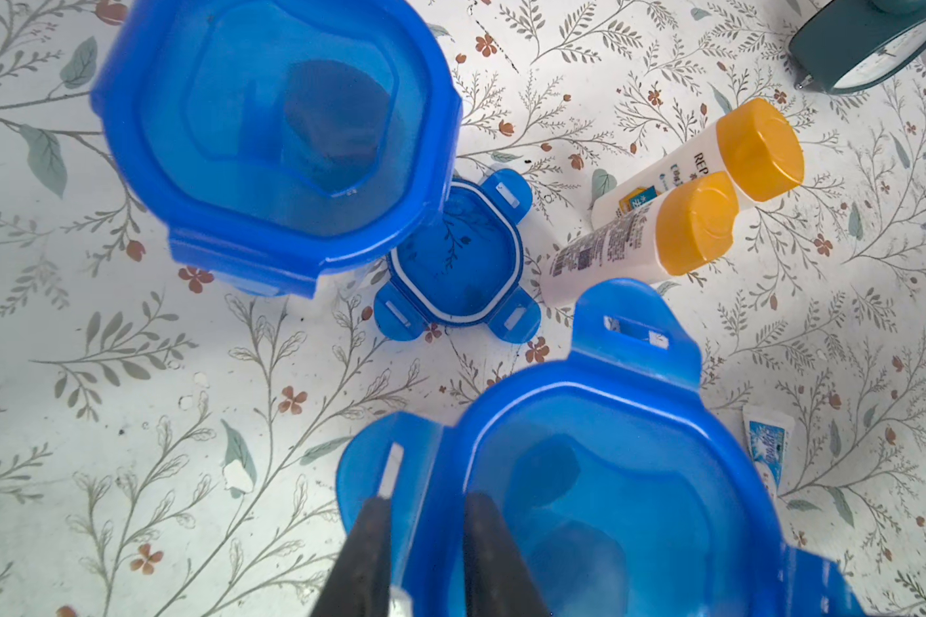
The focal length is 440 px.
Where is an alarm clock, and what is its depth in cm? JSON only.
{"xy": [868, 33], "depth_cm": 34.2}
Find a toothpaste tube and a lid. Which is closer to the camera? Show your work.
Toothpaste tube: pixel (767, 427), depth ≈ 28.7 cm
Lid: pixel (216, 113), depth ≈ 11.4 cm
Compare the depths: 11.4 < 28.7
Closer: lid
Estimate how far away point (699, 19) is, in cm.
36.7
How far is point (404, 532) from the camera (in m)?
0.09
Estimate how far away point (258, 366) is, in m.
0.23
